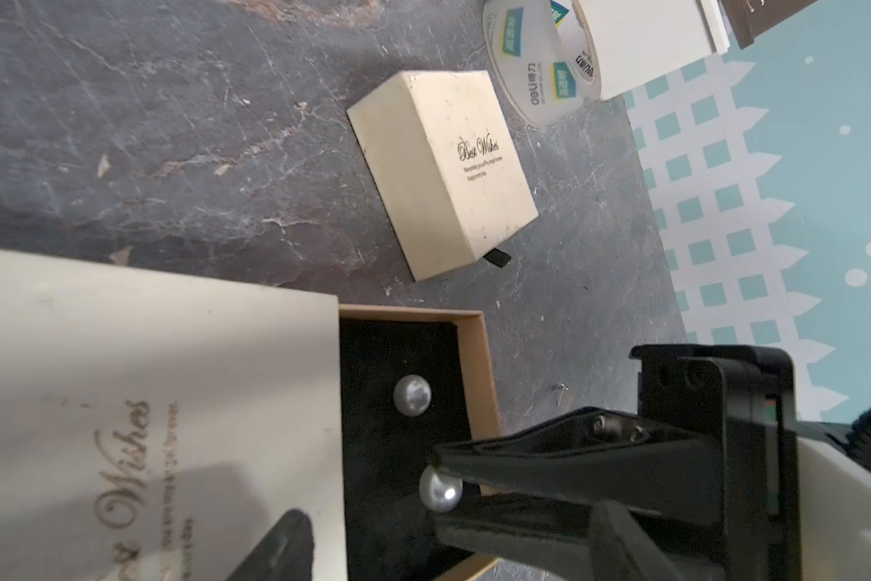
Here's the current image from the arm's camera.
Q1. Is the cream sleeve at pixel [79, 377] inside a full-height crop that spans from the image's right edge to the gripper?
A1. no

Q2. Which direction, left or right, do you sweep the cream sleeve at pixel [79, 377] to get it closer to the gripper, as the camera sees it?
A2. right

